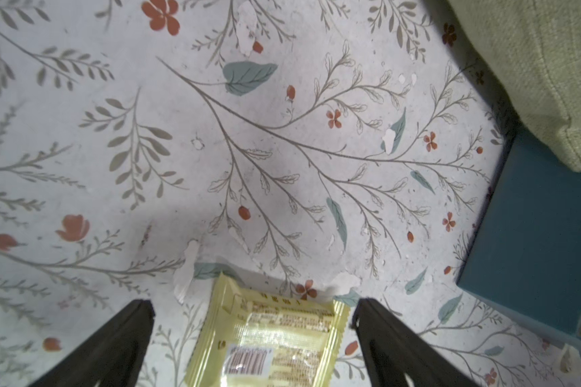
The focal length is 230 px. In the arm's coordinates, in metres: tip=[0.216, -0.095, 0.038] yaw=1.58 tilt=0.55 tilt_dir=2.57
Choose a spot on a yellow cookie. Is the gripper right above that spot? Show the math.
Yellow cookie: pixel (267, 340)
Where the gripper would land: (242, 279)
Gap right in the picture ≈ 0.009 m
Gap up in the picture ≈ -0.025 m
Picture right, in the arm's axes = (cos(yaw), sin(yaw)) = (cos(1.58), sin(1.58)) = (-0.009, 1.000)
Picture up, in the arm's axes = (-sin(yaw), cos(yaw)) = (-1.000, -0.009)
Move = gap right × picture right + gap up × picture up = 0.009 × (-0.009, 1.000) + (-0.025) × (-1.000, -0.009) = (0.025, 0.009) m
New position = tip + move = (0.216, -0.095) + (0.025, 0.009) = (0.241, -0.086) m
Distance to move = √(0.025² + 0.009²) = 0.027 m
Lined up (within 0.02 m)? 0.027 ≥ 0.02, so no
